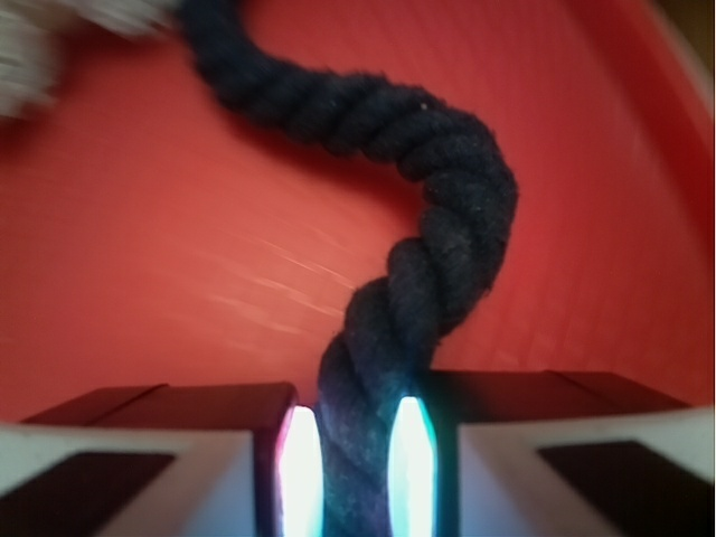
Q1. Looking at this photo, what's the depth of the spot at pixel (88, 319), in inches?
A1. 3.5 inches

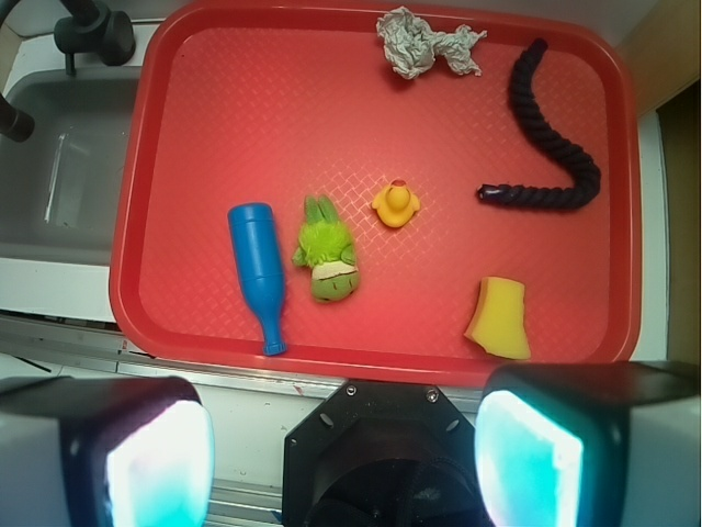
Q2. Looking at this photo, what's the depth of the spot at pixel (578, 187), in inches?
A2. 10.8 inches

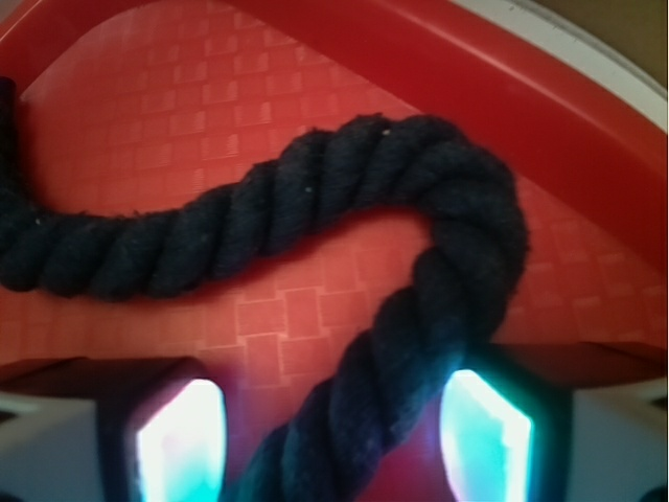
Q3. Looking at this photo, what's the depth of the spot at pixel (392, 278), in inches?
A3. 3.8 inches

